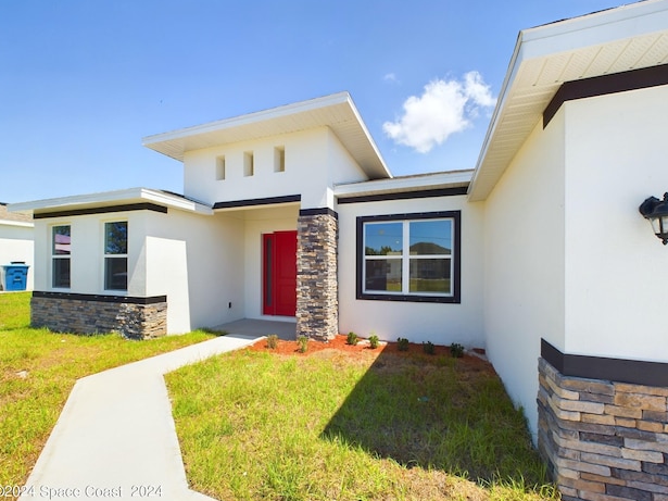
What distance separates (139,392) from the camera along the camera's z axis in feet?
12.5

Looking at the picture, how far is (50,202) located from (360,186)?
793cm

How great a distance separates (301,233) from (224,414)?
4.05 metres

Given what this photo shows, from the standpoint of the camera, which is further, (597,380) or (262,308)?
(262,308)

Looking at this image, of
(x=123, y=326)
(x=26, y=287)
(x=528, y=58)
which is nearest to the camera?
(x=528, y=58)

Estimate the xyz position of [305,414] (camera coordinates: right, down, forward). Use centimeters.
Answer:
(-33, 195, 317)

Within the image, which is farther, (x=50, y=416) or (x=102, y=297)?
(x=102, y=297)

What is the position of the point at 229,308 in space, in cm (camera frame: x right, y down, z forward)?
(-319, 177, 831)

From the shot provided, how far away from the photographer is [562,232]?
7.15 feet

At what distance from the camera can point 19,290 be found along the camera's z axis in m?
14.6

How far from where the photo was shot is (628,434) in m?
1.91

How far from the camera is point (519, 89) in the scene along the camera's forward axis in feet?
7.71

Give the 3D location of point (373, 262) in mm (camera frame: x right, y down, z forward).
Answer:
(983, 297, 6650)

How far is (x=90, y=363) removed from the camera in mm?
4885

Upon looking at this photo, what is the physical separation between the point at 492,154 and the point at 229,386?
16.2ft

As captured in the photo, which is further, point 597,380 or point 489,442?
point 489,442

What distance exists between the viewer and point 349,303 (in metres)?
6.72

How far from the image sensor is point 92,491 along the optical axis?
2.16 m

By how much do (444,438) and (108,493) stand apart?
2.96 m

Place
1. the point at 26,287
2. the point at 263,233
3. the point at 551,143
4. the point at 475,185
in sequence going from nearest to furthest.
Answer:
the point at 551,143 → the point at 475,185 → the point at 263,233 → the point at 26,287

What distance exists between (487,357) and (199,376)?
17.3 feet

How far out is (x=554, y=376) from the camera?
216 centimetres

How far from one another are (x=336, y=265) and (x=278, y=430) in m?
4.23
